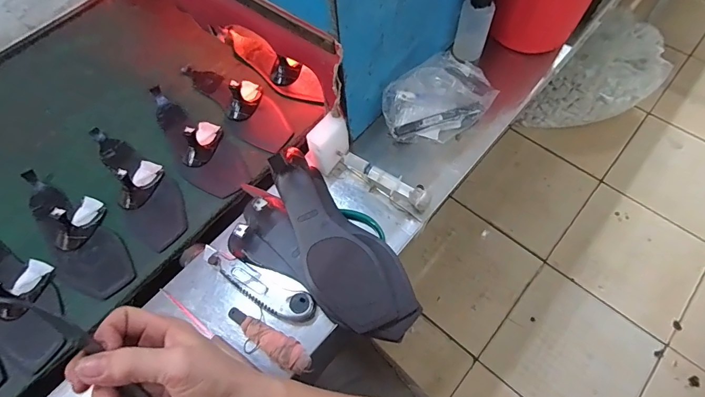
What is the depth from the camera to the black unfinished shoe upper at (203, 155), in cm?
59.5
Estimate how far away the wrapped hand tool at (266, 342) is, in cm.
44.9
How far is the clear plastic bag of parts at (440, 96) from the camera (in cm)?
55.5
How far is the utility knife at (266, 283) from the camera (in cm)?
47.9
